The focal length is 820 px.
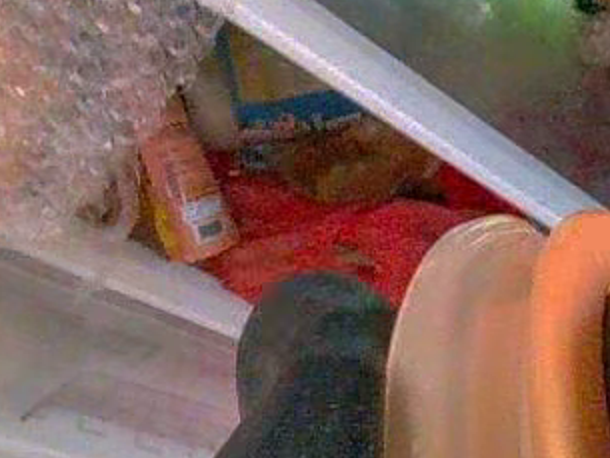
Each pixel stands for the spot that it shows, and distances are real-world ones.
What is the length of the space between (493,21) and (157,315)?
0.936 ft

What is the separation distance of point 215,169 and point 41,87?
0.273m

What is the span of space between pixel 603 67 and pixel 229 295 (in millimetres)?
324

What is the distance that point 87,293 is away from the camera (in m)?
0.492

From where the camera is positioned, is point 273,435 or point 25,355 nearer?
point 273,435

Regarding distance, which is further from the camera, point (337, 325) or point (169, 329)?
point (169, 329)

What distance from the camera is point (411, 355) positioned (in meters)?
0.084

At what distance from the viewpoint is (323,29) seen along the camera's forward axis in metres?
0.290

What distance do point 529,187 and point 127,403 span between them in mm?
389

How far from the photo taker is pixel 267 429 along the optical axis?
2.75 inches

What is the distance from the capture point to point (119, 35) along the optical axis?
249 millimetres

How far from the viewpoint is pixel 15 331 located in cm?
54.4

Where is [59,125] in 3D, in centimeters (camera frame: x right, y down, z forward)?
(-7.5, -3.2, 26.9)

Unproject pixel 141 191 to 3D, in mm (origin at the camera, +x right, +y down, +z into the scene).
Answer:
(-90, -21, 479)

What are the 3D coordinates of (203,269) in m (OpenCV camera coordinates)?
(-0.061, 0.025, 0.515)

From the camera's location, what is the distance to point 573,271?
89mm

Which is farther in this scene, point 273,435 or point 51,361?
point 51,361

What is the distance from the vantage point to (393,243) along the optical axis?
1.667ft

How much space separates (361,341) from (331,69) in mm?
212

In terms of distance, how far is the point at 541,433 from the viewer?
0.070 meters
